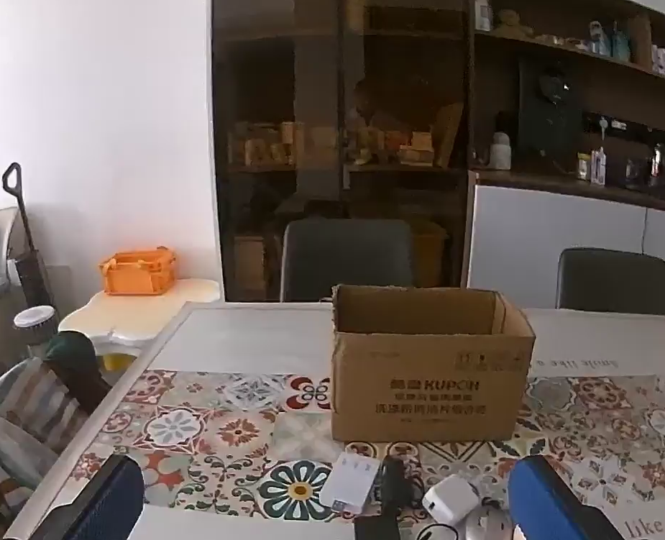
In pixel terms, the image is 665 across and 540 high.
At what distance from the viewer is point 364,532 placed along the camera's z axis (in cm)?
34.9

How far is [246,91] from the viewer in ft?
4.52

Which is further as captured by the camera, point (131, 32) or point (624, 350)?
point (131, 32)

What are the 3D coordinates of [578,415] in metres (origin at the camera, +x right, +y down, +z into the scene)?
(0.360, 0.200, 0.544)

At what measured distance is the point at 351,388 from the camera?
0.48 m

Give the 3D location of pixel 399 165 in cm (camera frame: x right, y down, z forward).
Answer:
(22.4, -35.5, 145.5)

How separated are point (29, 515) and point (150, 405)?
0.26 metres

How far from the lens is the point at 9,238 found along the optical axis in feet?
5.64

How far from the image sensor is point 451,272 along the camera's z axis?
60.33 inches

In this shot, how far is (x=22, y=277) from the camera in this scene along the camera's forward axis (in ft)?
5.43

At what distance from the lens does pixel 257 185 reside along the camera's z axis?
149.7 centimetres

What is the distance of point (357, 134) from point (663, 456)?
1.26 metres

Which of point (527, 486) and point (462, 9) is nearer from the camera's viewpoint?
point (527, 486)

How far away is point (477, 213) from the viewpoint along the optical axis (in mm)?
1315

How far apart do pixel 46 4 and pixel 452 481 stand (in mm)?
2484

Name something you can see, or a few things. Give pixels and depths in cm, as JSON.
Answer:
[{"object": "tall dark cabinet", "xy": [341, 60], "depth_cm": 132.2}]

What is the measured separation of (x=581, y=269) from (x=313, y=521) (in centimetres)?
86.1

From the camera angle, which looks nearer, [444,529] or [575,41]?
[444,529]
